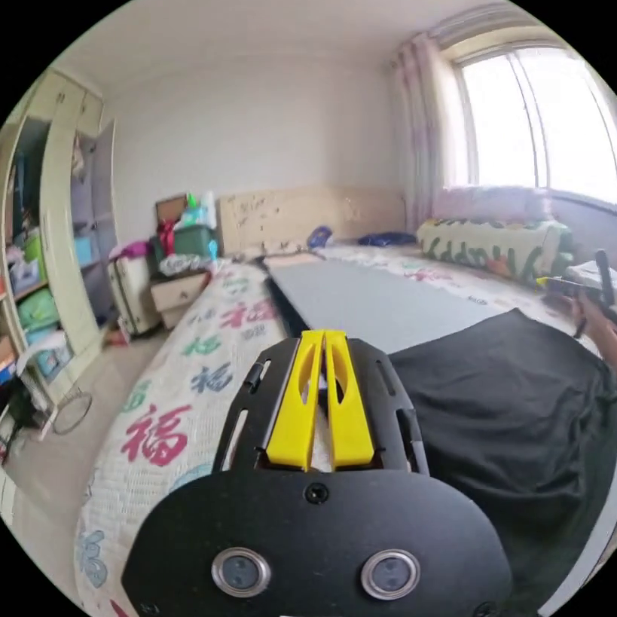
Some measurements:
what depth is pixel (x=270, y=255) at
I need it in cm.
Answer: 193.5 cm
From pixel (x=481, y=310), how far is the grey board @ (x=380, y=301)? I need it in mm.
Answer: 349 mm
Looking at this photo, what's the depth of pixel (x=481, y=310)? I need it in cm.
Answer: 54.1 cm
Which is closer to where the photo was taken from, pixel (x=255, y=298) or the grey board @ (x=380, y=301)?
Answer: the grey board @ (x=380, y=301)
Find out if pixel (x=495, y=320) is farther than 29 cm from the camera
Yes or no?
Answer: yes
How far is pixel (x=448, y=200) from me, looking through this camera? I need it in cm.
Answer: 142.9 cm
